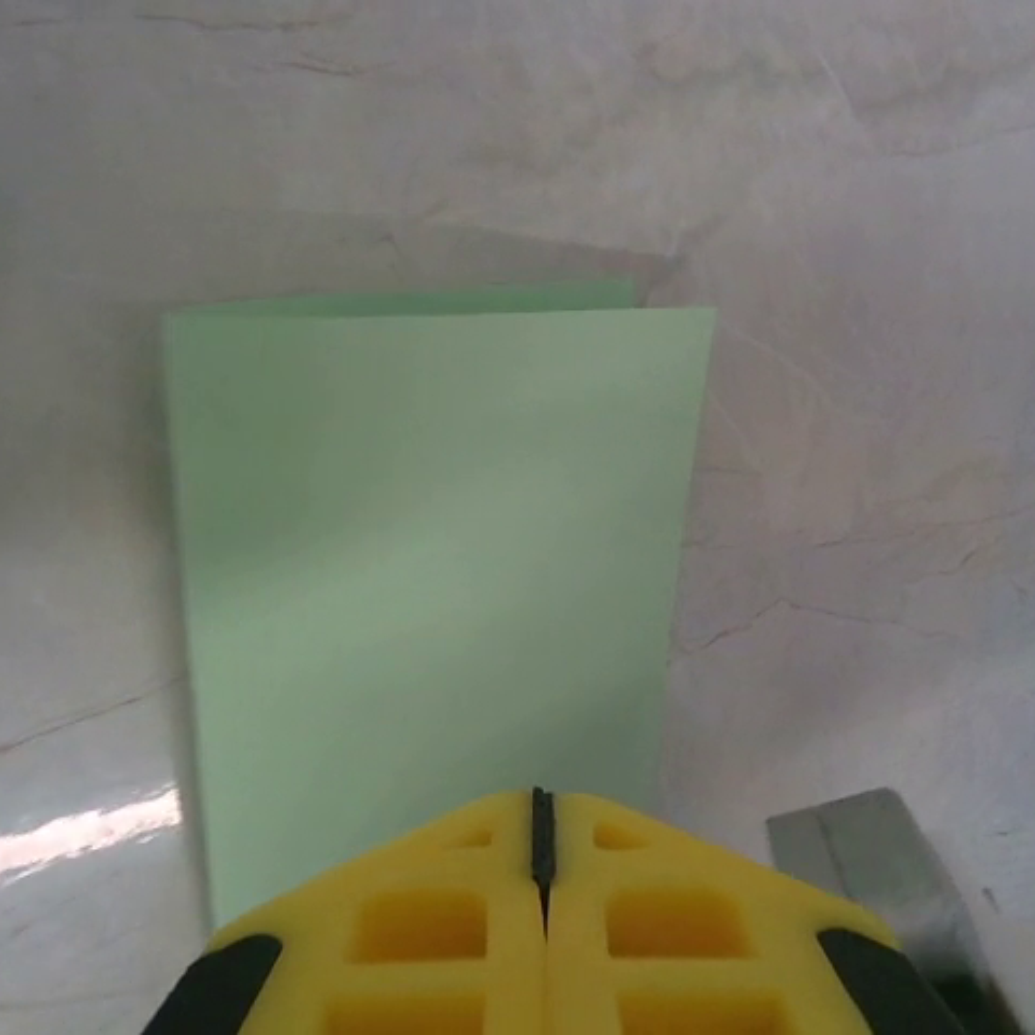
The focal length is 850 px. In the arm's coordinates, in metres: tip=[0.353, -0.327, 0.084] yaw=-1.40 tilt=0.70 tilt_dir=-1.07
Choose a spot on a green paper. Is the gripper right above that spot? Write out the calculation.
Green paper: at (432, 505)
Where the gripper would land: (313, 665)
Gap right in the picture ≈ 0.022 m
Gap up in the picture ≈ 0.025 m
Picture right, in the arm's axes = (cos(yaw), sin(yaw)) = (cos(-1.40), sin(-1.40)) = (0.170, -0.985)
Picture up, in the arm's axes = (-sin(yaw), cos(yaw)) = (0.985, 0.170)
Move = gap right × picture right + gap up × picture up = 0.022 × (0.170, -0.985) + 0.025 × (0.985, 0.170) = (0.028, -0.017) m
Target = tip + move = (0.353, -0.327) + (0.028, -0.017) = (0.381, -0.344) m
Length of the move = √(0.028² + (-0.017)²) = 0.033 m
Lined up (within 0.02 m)? 0.033 ≥ 0.02, so no
